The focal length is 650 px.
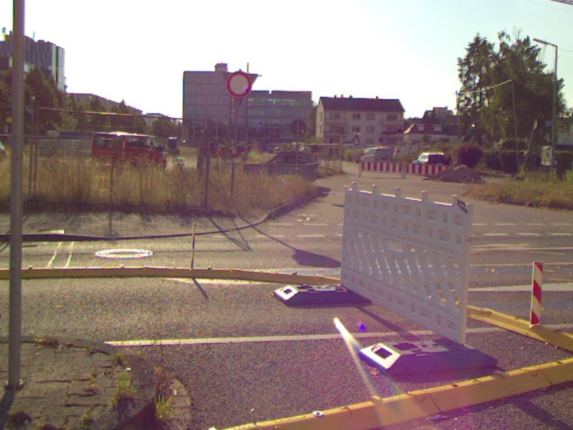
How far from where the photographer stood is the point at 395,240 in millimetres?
5514

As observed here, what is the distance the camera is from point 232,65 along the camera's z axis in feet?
48.1

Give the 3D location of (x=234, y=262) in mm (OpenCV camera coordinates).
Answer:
(-658, 564, 8293)

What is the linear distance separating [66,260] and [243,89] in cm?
764

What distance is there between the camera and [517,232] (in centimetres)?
1213

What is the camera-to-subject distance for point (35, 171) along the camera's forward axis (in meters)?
13.3

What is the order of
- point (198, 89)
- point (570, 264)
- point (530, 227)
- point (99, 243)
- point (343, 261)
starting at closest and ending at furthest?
point (343, 261)
point (570, 264)
point (99, 243)
point (530, 227)
point (198, 89)

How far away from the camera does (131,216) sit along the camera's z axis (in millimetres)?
12082

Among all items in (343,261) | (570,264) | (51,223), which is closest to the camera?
(343,261)

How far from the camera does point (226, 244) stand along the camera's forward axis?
31.5ft

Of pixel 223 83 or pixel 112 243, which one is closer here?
pixel 112 243

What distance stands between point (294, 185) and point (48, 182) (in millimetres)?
8375

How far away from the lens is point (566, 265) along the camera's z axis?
8.62 meters

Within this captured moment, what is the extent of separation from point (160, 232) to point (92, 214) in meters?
1.91

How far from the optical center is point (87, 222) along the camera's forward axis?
11287 mm

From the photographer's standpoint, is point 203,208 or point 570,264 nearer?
point 570,264

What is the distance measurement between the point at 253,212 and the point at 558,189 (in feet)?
36.9

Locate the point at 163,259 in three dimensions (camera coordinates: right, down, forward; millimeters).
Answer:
(-1544, 522, 8186)

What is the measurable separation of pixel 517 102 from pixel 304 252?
54.8 meters

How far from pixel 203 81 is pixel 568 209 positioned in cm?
1040

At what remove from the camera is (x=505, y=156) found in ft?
154

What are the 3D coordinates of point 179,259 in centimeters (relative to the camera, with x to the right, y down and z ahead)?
(-133, 52, 816)

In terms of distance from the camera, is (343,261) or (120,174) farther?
(120,174)
